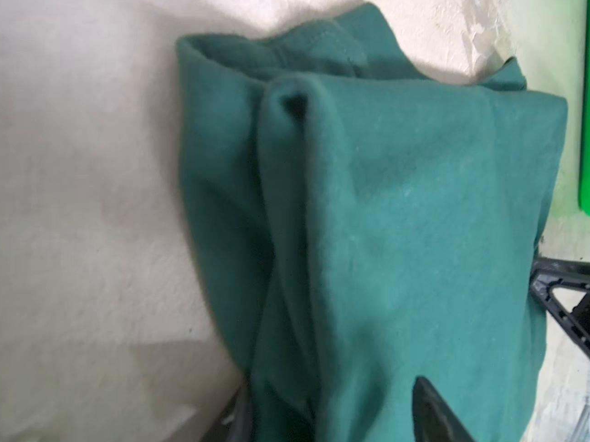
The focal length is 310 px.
Operator: Could you estimate how far the spot at x=331, y=236 is from the camera?
Options: 1.9 inches | 1.2 inches | 3.1 inches | 4.9 inches
Robot: 3.1 inches
Operator: I'd like the distance from the camera to the spot at x=267, y=230.
Options: 1.9 inches | 3.5 inches
Robot: 3.5 inches
Operator: Which one's nearer, the spot at x=565, y=213 or the spot at x=109, y=434?
Options: the spot at x=565, y=213 | the spot at x=109, y=434
Robot: the spot at x=109, y=434
Operator: Let me know the depth of the spot at x=239, y=75.
Options: 1.3 inches | 3.0 inches | 2.0 inches | 4.7 inches
Robot: 3.0 inches
